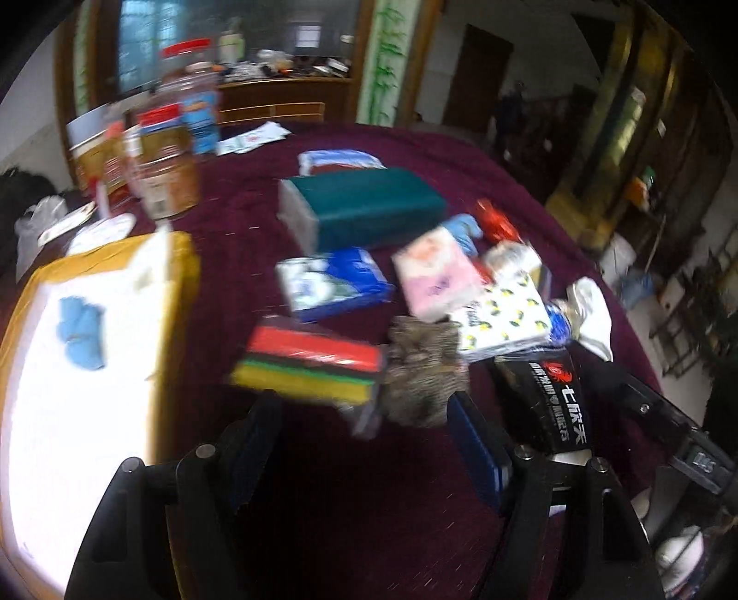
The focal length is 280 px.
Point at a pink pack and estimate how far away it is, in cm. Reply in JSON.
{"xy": [436, 273], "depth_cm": 20.5}
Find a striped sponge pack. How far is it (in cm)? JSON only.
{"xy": [309, 365], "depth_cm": 16.7}
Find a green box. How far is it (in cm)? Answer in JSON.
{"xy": [365, 203], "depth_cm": 22.8}
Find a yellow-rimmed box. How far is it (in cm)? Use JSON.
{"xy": [182, 259], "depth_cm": 18.1}
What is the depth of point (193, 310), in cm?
19.7
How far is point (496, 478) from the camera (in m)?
0.064
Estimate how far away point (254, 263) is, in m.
0.237
